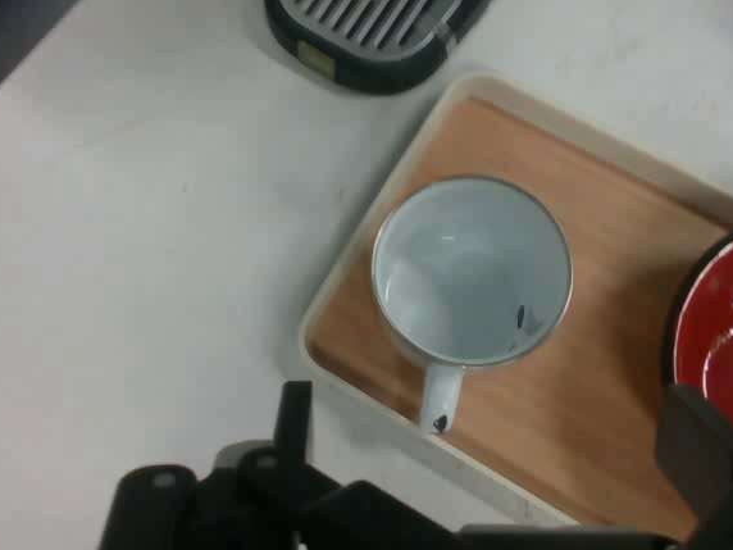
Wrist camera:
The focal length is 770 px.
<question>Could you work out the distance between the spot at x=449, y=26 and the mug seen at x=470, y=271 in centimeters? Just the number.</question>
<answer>14.0</answer>
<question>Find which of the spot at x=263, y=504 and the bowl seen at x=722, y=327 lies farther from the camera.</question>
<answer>bowl seen at x=722, y=327</answer>
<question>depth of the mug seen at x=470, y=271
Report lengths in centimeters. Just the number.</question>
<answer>39.9</answer>
